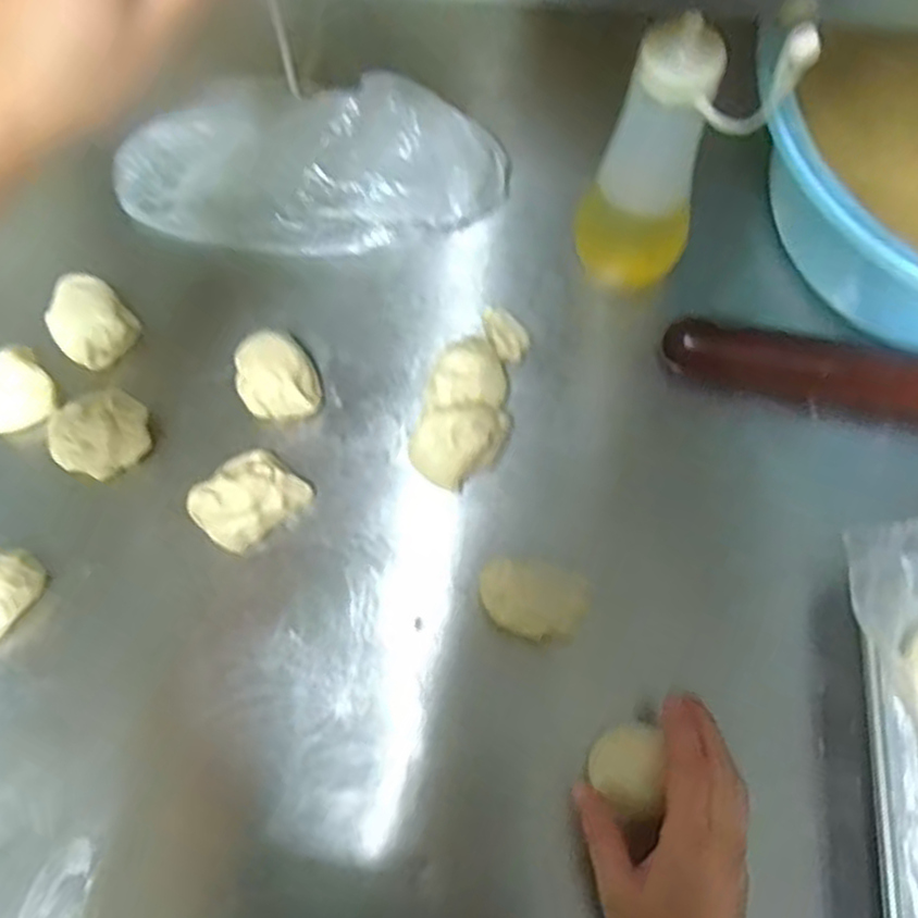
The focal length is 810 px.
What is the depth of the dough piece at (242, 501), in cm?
54.5
